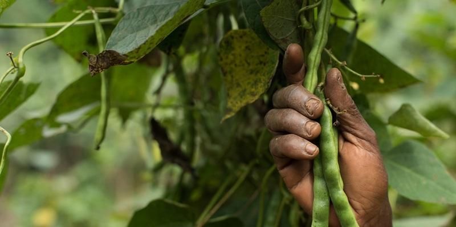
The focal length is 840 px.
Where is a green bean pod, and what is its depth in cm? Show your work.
Location: (103, 88)
Edges: (93, 9), (98, 149)
Size in the image = √((98 − 93)² + (149 − 9)²) = 140 px
True size ≈ 12.0 cm
Depth = focal length × true size / size in the image = 840 × 12.0 / 140 = 72.0 cm
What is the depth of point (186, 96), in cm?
89.0
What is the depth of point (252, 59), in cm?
67.9
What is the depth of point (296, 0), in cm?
62.1
